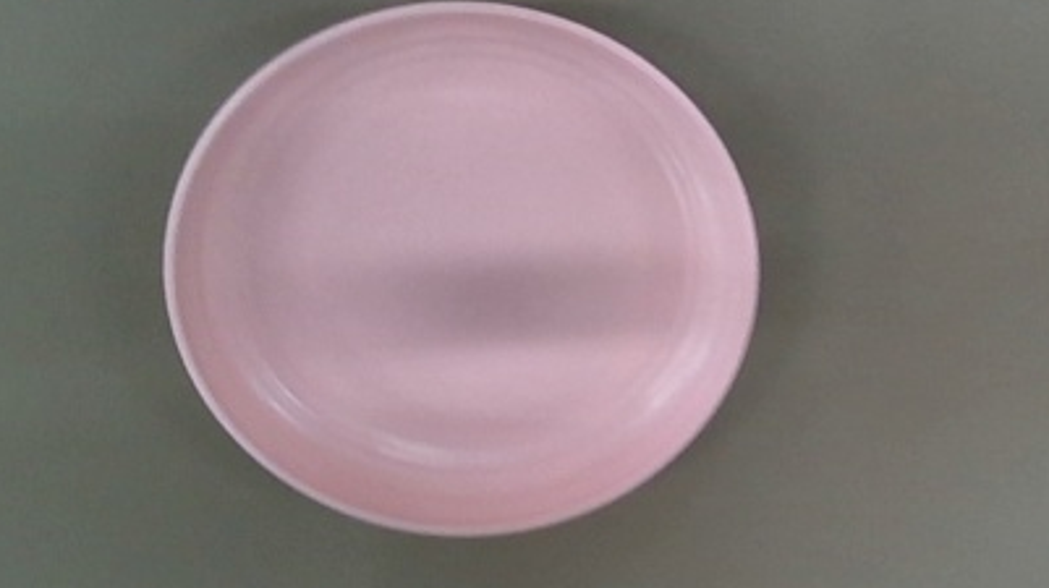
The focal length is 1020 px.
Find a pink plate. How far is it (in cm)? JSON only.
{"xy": [461, 267], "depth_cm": 36.6}
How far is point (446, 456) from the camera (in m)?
0.389
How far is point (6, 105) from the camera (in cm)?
32.2
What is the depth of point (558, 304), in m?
0.377
